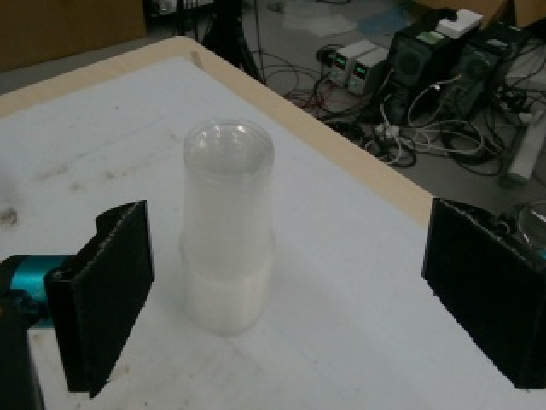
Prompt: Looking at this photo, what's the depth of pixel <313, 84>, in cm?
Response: 182.3 cm

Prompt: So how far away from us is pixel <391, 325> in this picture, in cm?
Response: 33.8 cm

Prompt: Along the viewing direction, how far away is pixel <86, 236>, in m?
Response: 0.365 m

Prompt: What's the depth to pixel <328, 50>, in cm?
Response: 202.5 cm

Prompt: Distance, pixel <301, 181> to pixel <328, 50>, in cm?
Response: 179.5 cm

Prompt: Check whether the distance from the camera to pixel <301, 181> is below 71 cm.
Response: yep

